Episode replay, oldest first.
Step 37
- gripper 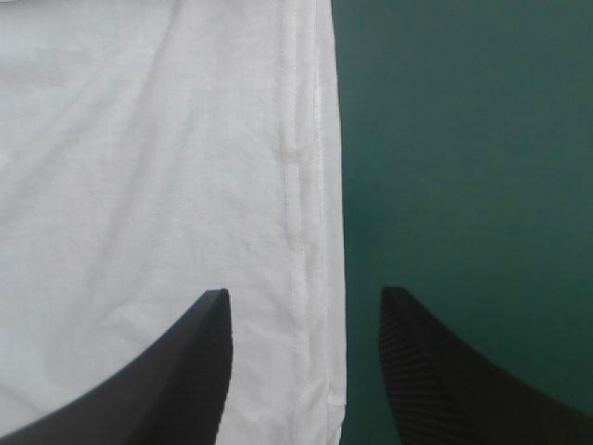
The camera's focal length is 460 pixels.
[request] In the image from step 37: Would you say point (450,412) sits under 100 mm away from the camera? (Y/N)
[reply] Y.
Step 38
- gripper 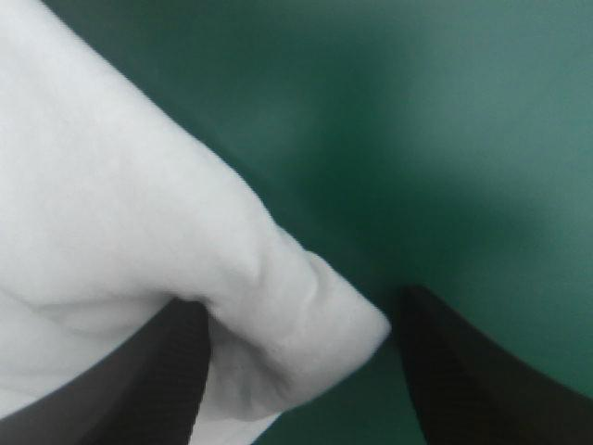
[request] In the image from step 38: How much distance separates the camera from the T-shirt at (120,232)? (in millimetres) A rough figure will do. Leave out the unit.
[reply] 109
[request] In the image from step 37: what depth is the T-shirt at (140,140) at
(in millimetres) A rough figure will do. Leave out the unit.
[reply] 245
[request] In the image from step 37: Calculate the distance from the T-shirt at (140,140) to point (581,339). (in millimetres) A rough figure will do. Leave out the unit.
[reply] 264
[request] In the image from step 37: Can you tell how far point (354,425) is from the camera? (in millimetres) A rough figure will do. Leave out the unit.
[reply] 263
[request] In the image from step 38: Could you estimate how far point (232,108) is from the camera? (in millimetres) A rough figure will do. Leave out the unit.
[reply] 104
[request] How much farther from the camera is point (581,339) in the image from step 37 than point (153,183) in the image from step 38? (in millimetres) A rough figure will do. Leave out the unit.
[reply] 152
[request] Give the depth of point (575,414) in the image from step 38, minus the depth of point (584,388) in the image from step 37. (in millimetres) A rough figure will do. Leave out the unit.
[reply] -193
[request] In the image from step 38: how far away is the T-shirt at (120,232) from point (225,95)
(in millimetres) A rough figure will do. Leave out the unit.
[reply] 41
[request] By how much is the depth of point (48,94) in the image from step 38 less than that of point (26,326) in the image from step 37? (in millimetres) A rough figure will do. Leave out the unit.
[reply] 156
